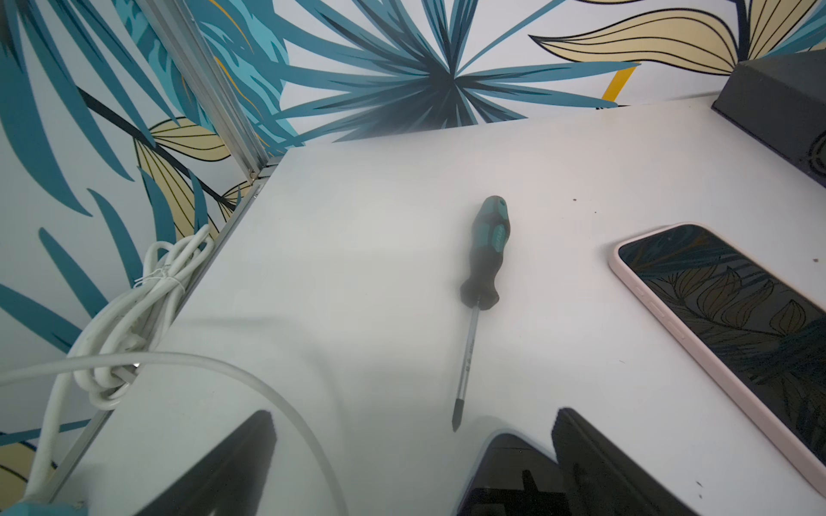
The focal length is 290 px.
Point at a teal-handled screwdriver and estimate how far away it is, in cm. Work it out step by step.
Position in the image: (485, 250)
Edge pixels: (456, 429), (495, 195)
Apparent size = √((495 − 456)² + (429 − 195)²) = 237 px
Physical size ≈ 16.5 cm
Distance from the camera = focal length × physical size / apparent size = 290 × 16.5 / 237 = 20.2 cm
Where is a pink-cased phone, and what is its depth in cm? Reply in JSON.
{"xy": [732, 321], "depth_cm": 16.6}
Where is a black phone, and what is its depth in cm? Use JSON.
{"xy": [514, 469], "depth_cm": 13.7}
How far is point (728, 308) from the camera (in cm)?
17.1
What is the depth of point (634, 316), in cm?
18.7
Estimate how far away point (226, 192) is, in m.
0.417
